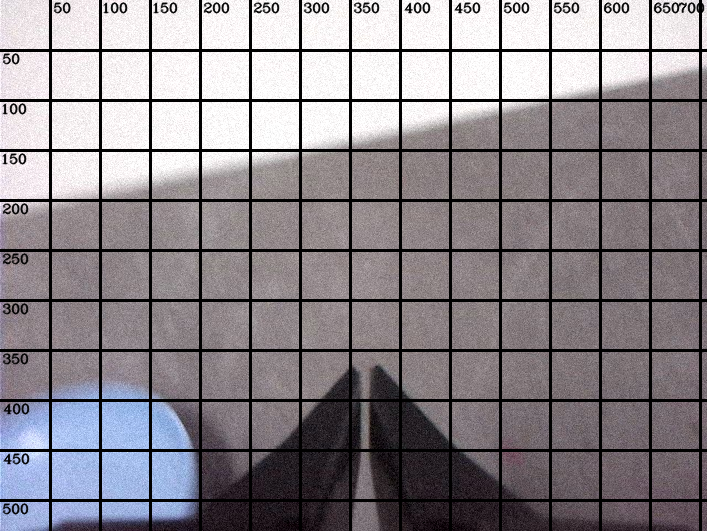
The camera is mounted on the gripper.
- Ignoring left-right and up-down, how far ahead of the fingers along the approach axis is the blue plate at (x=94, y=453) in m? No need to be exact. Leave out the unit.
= 0.14
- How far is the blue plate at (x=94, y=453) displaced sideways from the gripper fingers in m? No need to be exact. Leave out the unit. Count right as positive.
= -0.16
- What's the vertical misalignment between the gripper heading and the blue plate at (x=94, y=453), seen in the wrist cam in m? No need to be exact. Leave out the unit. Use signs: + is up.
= -0.14
